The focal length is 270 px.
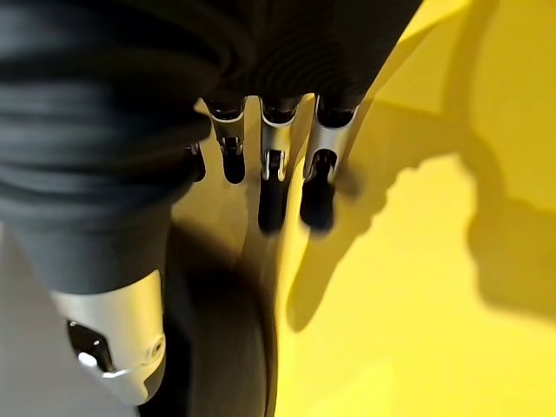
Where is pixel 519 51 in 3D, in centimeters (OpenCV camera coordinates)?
(10.9, -7.3, 11.5)

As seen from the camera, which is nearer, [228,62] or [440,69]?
[228,62]

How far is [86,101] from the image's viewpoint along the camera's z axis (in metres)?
0.046

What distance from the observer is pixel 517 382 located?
0.120 metres

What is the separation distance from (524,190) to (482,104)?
0.044 meters

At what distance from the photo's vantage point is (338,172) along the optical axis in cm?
15.0

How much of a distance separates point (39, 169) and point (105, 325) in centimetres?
4.7

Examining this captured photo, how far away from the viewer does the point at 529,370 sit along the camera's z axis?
119 millimetres

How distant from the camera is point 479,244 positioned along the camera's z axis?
147 mm

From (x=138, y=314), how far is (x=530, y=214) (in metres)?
0.167

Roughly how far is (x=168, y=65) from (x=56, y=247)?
4.5cm

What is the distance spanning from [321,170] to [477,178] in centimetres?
7.9

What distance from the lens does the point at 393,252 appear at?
153mm

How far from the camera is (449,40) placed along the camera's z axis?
12.7 cm

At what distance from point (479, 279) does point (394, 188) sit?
0.072 meters

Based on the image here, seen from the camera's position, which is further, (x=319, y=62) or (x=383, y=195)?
(x=383, y=195)

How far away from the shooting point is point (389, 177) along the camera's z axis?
0.144 m

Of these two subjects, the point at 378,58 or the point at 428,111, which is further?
the point at 428,111

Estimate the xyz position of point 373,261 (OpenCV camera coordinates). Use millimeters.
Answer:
(62, 22, 157)

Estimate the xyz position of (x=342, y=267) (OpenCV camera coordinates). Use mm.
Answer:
(46, 27, 163)

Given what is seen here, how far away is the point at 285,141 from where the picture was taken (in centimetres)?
12.8
